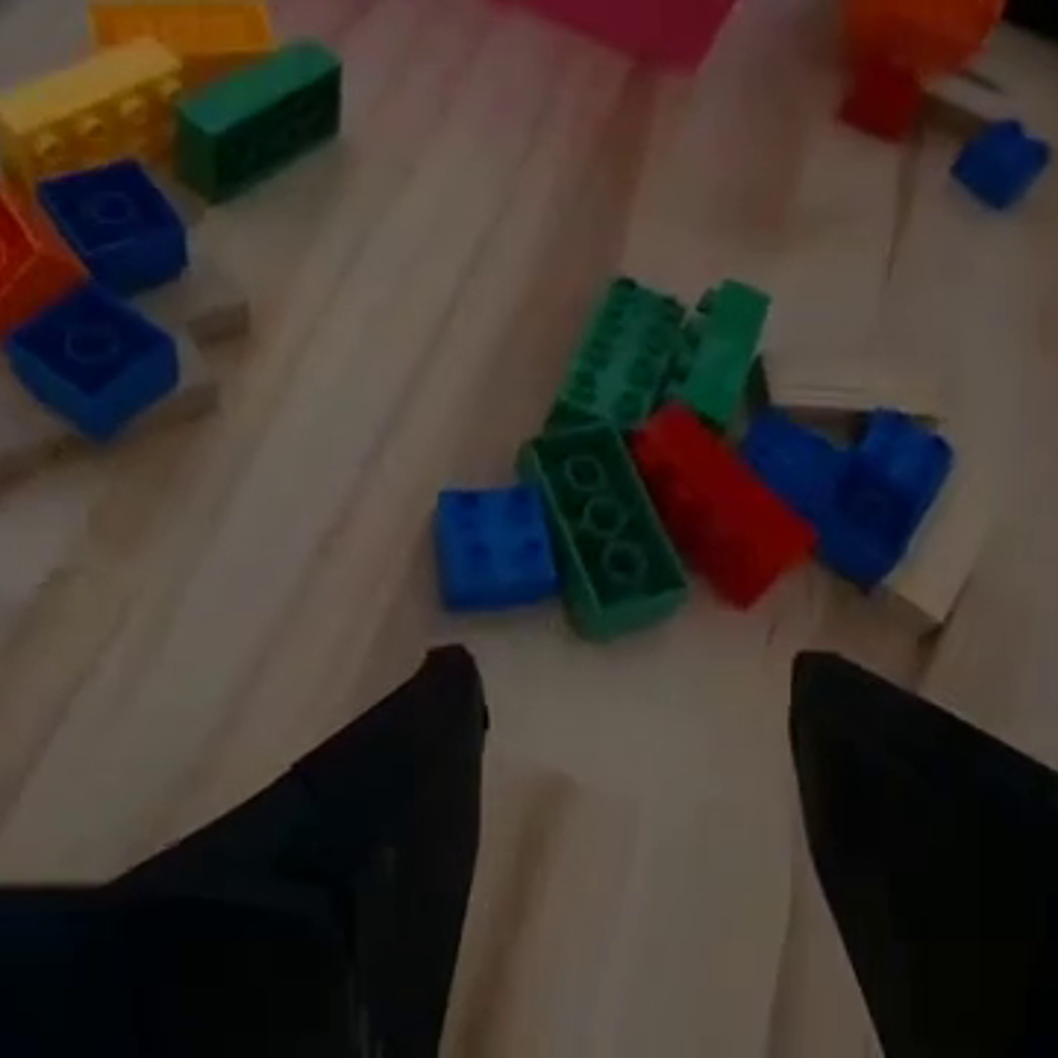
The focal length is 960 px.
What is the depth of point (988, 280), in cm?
43.1
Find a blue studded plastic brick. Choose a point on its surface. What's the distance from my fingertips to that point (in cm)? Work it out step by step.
Where the fingertips would meet: at (650, 704), depth ≈ 11.0 cm
Blue studded plastic brick: at (89, 354), depth ≈ 26.5 cm
Ahead = object depth - fingertip depth = 26.5 - 11.0 = 15.5 cm
Right of the fingertips ≈ -14.2 cm
Down from the fingertips ≈ -7.1 cm
Total distance = √(ahead² + right² + down²) = √(15.5² + (-14.2)² + (-7.1)²) = 22.2 cm
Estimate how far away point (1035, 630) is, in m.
0.34
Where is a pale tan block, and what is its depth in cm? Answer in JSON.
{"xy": [16, 439], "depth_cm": 27.0}
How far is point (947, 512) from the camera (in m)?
0.34
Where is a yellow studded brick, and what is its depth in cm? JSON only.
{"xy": [80, 119], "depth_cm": 31.1}
